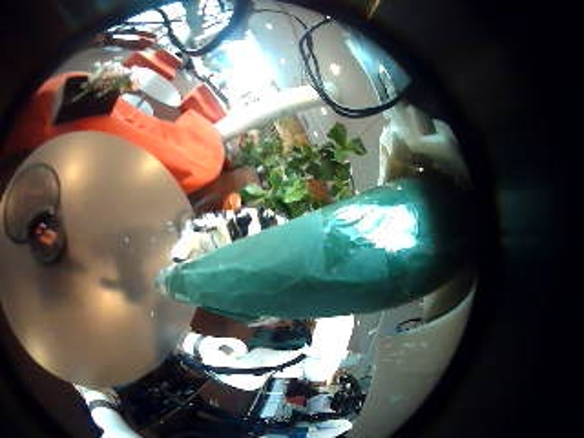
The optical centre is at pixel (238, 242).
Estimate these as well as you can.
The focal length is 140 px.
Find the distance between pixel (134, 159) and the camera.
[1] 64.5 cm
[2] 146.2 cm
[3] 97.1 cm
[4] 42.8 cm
[4] 42.8 cm
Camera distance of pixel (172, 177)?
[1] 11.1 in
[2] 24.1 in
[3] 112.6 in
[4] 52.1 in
[2] 24.1 in
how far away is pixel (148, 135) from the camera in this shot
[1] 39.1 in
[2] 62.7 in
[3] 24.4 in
[3] 24.4 in
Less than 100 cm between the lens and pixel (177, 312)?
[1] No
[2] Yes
[2] Yes
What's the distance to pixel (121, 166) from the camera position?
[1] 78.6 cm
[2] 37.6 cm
[2] 37.6 cm
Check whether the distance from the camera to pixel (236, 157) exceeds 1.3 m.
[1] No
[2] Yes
[2] Yes
